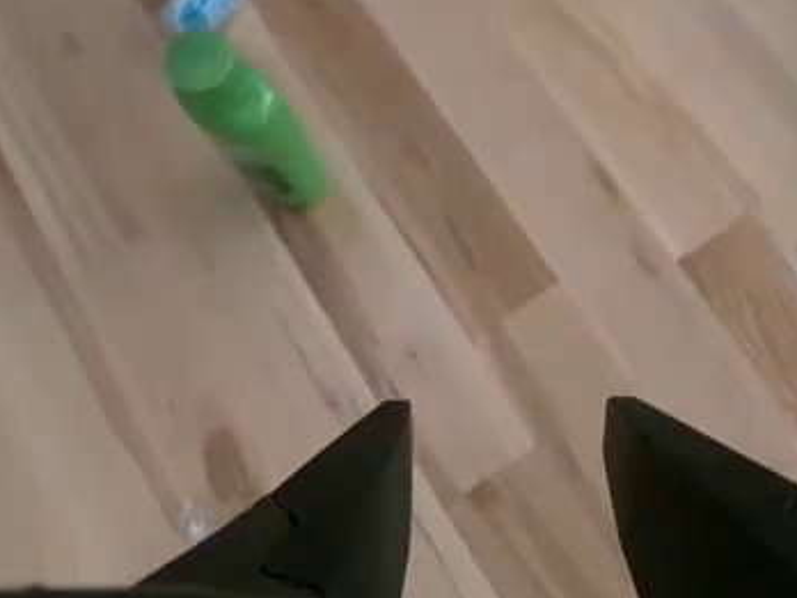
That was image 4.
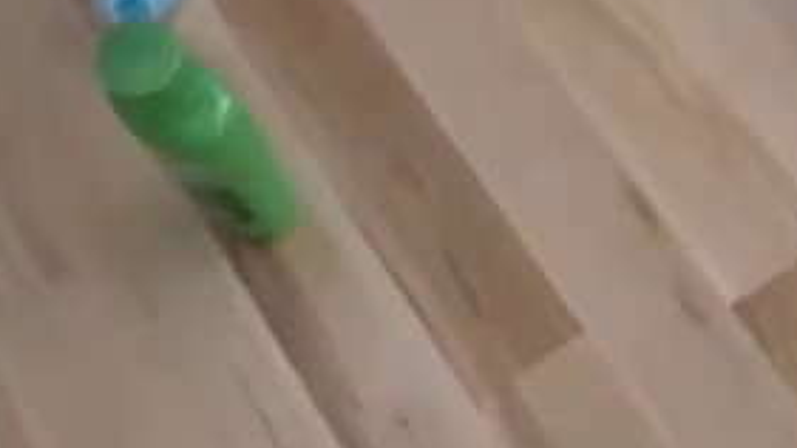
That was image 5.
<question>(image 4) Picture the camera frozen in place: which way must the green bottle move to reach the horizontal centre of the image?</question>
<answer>right</answer>
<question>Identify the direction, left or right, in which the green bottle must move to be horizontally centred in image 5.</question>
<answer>right</answer>
